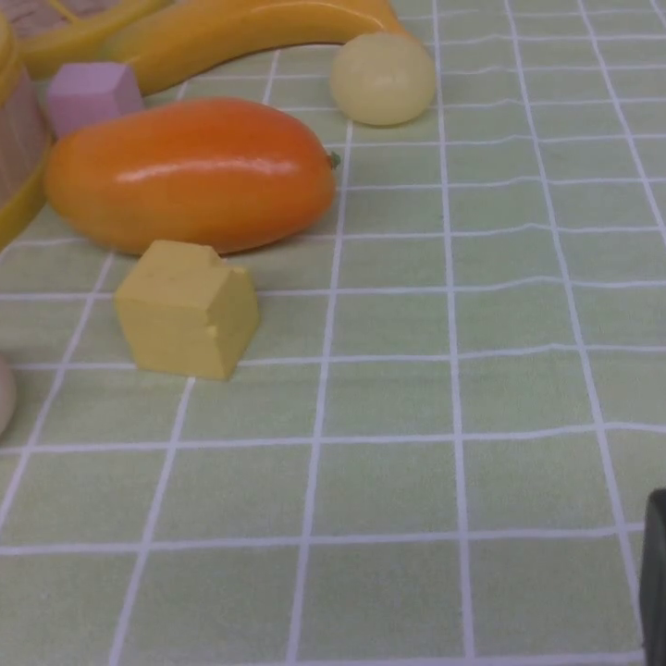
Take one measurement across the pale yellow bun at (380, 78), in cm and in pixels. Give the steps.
Actual size ≈ 5.5 cm
Opposite edges: (329, 78), (436, 78)
Size in the image = 436 - 329 = 107 px
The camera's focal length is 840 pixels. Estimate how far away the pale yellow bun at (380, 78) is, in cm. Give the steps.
Depth = focal length × actual size / size in the image = 840 × 5.5 / 107 = 43.2 cm
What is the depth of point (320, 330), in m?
0.329
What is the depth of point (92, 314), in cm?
33.8
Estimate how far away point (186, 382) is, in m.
0.309
